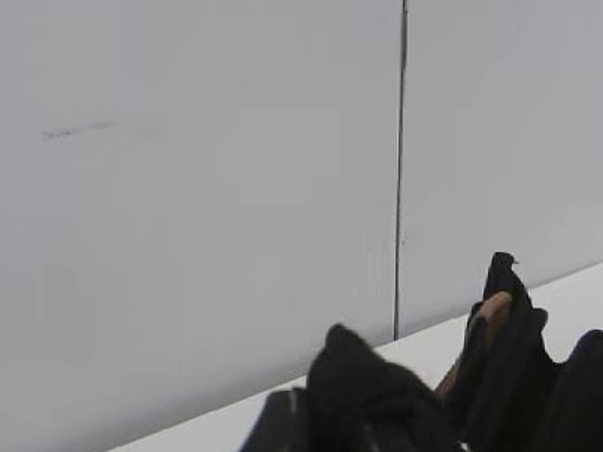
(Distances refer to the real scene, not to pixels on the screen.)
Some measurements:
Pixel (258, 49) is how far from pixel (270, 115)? 4.4 cm.
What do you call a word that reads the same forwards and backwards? A palindrome
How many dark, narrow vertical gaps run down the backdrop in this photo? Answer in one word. One
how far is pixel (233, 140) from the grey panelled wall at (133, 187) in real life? 7.4 cm.
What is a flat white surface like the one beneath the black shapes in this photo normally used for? Putting things on
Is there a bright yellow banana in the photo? No, there is no banana in view.
